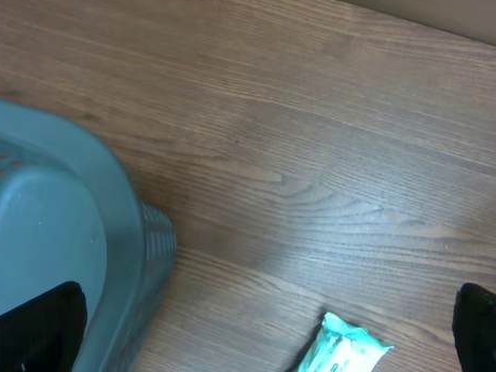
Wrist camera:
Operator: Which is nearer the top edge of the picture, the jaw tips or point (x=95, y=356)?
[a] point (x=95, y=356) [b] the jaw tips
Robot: [b]
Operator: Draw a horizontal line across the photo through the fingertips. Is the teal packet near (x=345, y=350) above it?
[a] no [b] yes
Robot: [a]
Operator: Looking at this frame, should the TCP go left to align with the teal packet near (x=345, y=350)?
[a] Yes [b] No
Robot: [b]
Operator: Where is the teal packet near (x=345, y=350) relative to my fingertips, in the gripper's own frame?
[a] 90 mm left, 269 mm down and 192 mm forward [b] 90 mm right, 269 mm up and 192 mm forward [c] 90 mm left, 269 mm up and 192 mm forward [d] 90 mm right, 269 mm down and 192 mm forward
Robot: [d]
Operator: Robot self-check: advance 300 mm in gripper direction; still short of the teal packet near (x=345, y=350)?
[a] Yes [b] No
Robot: [b]
